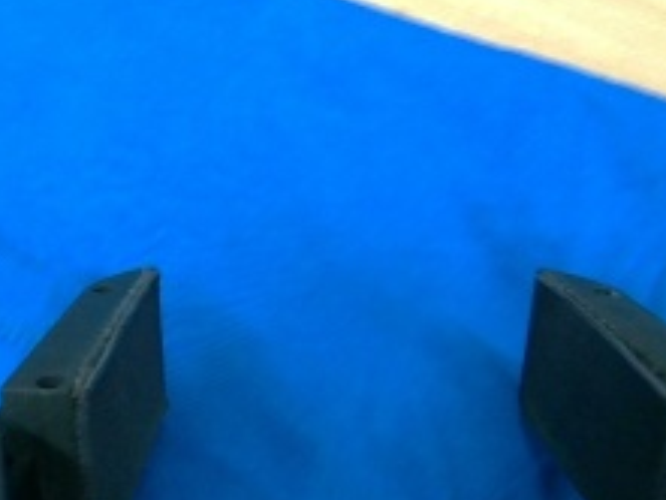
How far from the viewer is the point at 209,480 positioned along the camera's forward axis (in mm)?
89

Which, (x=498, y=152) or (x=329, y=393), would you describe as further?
(x=498, y=152)

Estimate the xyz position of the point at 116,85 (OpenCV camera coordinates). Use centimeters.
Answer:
(-5.1, -3.9, 15.2)

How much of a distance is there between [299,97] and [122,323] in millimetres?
89

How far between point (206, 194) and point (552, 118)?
78 millimetres

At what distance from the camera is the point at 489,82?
155 mm

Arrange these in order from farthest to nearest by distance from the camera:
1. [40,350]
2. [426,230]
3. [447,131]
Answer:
[447,131]
[426,230]
[40,350]

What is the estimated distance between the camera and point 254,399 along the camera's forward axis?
0.096 m

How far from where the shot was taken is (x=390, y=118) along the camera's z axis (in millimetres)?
150

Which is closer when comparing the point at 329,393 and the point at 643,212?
the point at 329,393

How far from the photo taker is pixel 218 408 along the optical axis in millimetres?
95

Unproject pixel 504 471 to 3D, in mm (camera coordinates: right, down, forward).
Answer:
(24, 31, 92)

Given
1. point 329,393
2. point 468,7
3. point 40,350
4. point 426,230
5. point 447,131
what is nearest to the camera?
point 40,350

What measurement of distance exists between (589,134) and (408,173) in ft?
0.129

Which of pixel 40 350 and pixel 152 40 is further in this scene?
pixel 152 40

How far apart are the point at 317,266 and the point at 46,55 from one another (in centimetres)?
9.5

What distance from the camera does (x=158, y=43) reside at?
0.527 feet

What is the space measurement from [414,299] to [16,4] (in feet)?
0.432

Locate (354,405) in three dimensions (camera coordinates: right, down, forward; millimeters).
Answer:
(3, 23, 96)

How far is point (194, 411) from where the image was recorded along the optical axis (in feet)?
0.309

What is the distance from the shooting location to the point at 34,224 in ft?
0.391

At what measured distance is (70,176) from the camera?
12.9 centimetres
